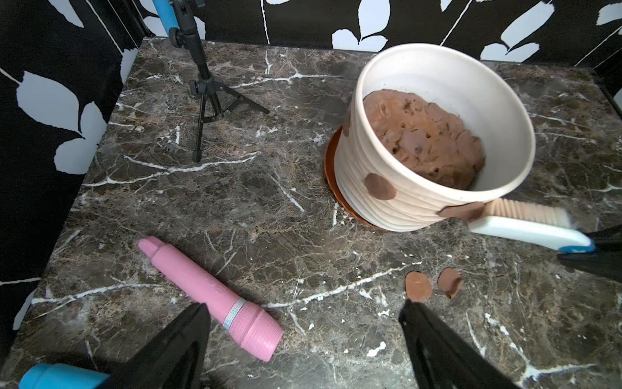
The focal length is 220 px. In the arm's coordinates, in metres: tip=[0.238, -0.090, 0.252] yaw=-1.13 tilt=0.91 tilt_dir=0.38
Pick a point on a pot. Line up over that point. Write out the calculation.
Pot: at (403, 216)
Where the gripper would land: (292, 302)
Offset right in the image ≈ 0.129 m
Offset up in the image ≈ 0.089 m
Image right, in the arm's axes = (cos(yaw), sin(yaw)) = (cos(-1.13), sin(-1.13)) = (0.427, -0.904)
Image up, in the arm's axes = (-sin(yaw), cos(yaw)) = (0.904, 0.427)
Move = offset right × image right + offset up × image up = 0.129 × (0.427, -0.904) + 0.089 × (0.904, 0.427) = (0.136, -0.079) m
Target = tip + move = (0.238, -0.090) + (0.136, -0.079) = (0.374, -0.169) m
Length of the move = √(0.136² + (-0.079)²) = 0.157 m
Lined up before moving (within 0.02 m)? 0.157 ≥ 0.02, so no
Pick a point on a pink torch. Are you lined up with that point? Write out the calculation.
Pink torch: at (201, 286)
Where the gripper would land: (292, 302)
Offset right in the image ≈ -0.119 m
Offset up in the image ≈ 0.020 m
Image right, in the arm's axes = (cos(yaw), sin(yaw)) = (cos(-1.13), sin(-1.13)) = (0.427, -0.904)
Image up, in the arm's axes = (-sin(yaw), cos(yaw)) = (0.904, 0.427)
Move = offset right × image right + offset up × image up = -0.119 × (0.427, -0.904) + 0.020 × (0.904, 0.427) = (-0.033, 0.116) m
Target = tip + move = (0.238, -0.090) + (-0.033, 0.116) = (0.205, 0.026) m
Length of the move = √((-0.033)² + 0.116²) = 0.121 m
Lined up (within 0.02 m)? 0.121 ≥ 0.02, so no
